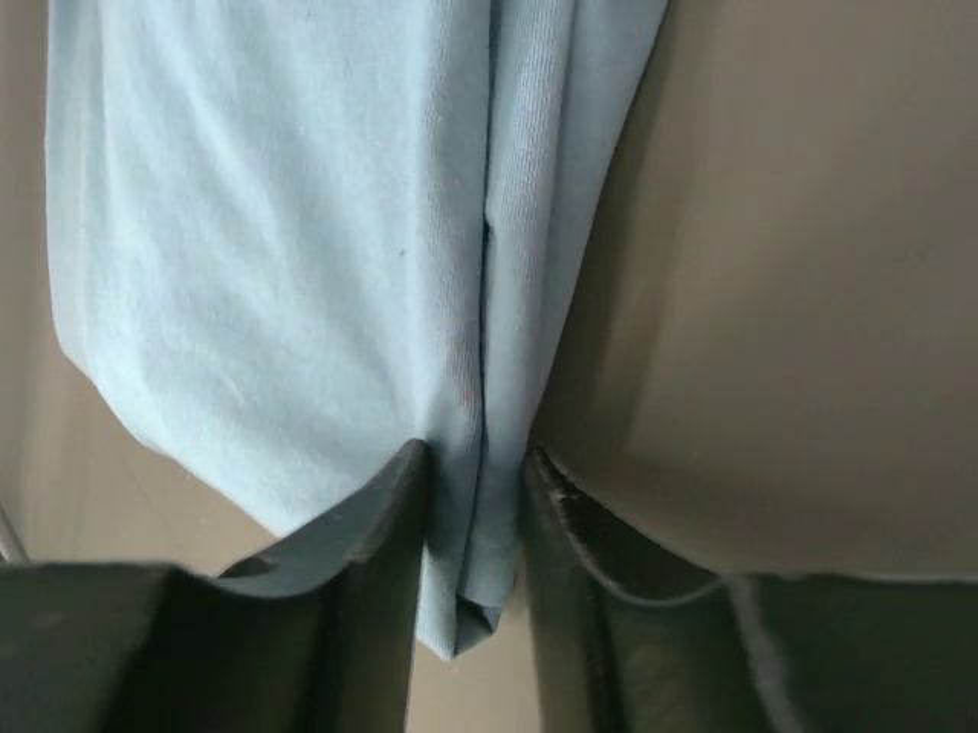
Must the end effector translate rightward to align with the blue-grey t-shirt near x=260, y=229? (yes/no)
No
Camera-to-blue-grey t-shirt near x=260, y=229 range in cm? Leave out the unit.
18.0
